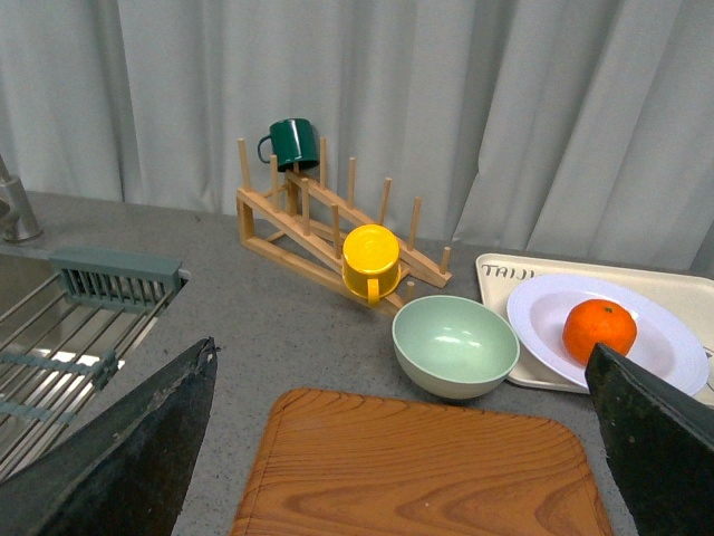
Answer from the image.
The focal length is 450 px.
farther one between the spot at pixel (460, 195) and the spot at pixel (354, 341):
The spot at pixel (460, 195)
camera distance the spot at pixel (209, 143) minus the spot at pixel (690, 458):
69.1 cm
closer to camera (the spot at pixel (701, 209) vs the spot at pixel (547, 324)):
The spot at pixel (547, 324)
the spot at pixel (694, 58) z distance from camera:
58.4 cm
